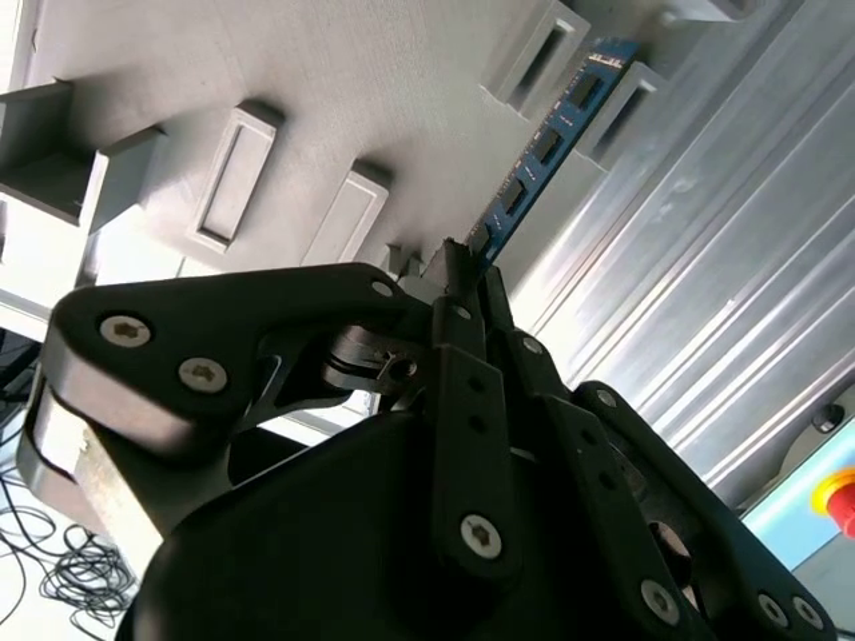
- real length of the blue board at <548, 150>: 0.069 m
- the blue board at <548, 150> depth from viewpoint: 0.146 m
